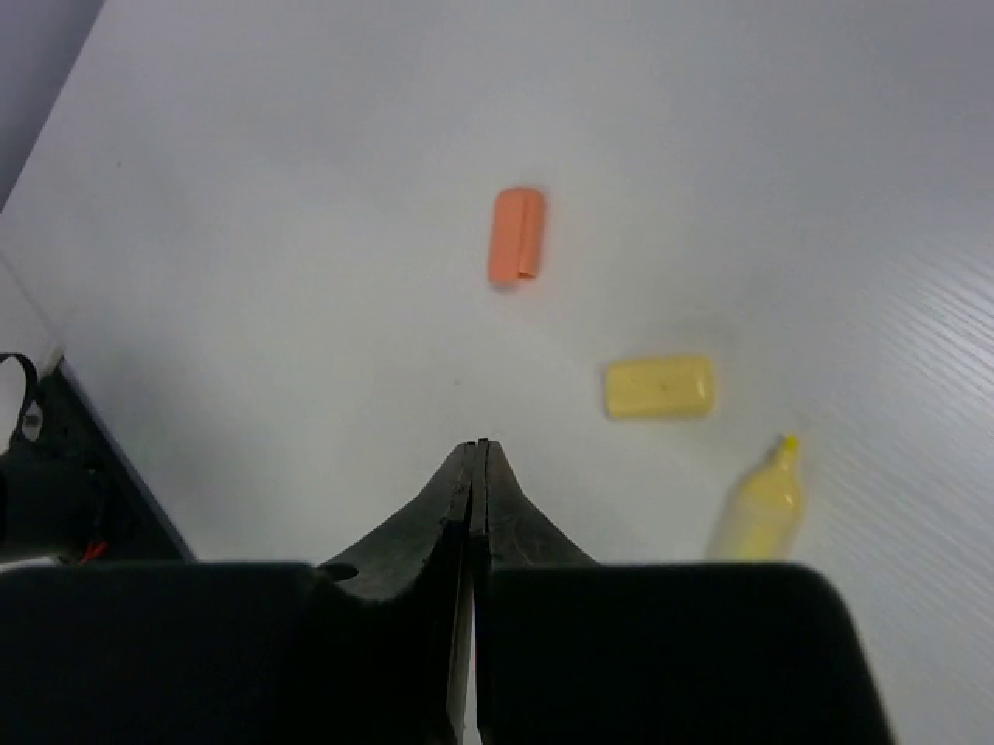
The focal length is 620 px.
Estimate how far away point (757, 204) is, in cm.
24.4
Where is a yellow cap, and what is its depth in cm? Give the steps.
Position in the image: (660, 385)
Edge pixels: (602, 388), (714, 384)
Apparent size = √((714 - 602)² + (388 - 384)²) = 112 px
Physical size ≈ 4.4 cm
Distance = focal length × physical size / apparent size = 620 × 4.4 / 112 = 24.4 cm
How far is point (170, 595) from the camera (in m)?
0.033
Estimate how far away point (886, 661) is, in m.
0.211
